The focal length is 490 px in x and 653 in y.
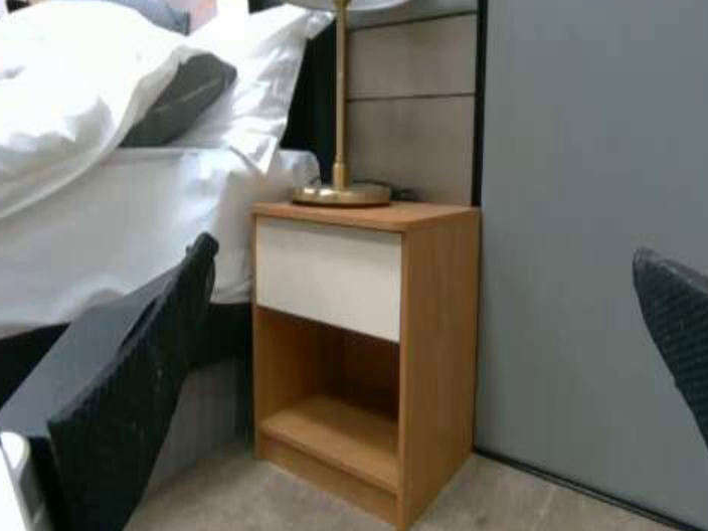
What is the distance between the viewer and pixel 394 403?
1.129 m

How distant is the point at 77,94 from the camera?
771 mm

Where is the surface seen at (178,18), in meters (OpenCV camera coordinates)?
(-0.478, -0.508, 1.379)

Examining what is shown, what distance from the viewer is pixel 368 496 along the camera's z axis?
0.901 meters

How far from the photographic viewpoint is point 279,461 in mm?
1054

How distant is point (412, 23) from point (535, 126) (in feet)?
1.068

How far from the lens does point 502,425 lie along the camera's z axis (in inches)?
40.22

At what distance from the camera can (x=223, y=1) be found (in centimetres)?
128.3

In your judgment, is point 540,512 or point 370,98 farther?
point 370,98

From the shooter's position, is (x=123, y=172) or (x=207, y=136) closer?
(x=123, y=172)

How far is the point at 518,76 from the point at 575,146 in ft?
0.510

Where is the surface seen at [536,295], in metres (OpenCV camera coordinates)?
(0.365, 0.045, 0.952)

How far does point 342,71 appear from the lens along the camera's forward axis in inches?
40.52

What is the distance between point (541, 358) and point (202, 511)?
2.267ft

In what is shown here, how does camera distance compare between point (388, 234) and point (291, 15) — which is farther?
point (291, 15)

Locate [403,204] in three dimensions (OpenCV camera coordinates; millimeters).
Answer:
(109, -99, 1060)

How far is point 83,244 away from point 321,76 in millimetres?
617

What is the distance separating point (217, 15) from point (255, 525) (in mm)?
954

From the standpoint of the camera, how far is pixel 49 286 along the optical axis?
2.489 feet

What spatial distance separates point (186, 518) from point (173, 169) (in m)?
0.480

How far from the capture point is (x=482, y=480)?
96.9 cm
